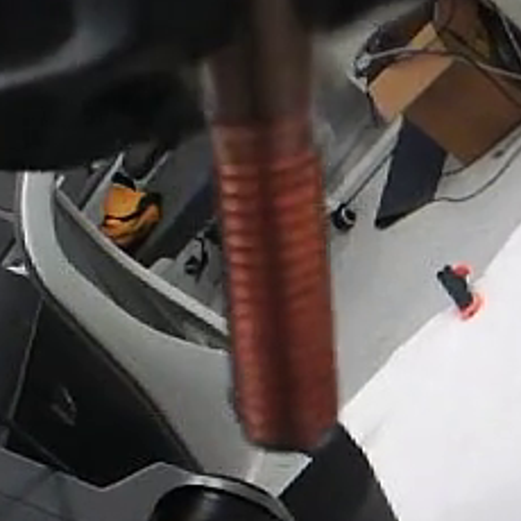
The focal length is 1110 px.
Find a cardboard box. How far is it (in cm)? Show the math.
Position in the image: (460, 105)
Opposite edges: (410, 42), (512, 130)
Size in pixels = √((512 - 410)² + (130 - 42)²) = 135 px
Real size ≈ 29.8 cm
Depth = focal length · real size / size in pixels = 1110 · 29.8 / 135 = 245.0 cm
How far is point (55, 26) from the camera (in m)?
0.113
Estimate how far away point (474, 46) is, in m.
2.371
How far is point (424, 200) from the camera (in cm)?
268.0
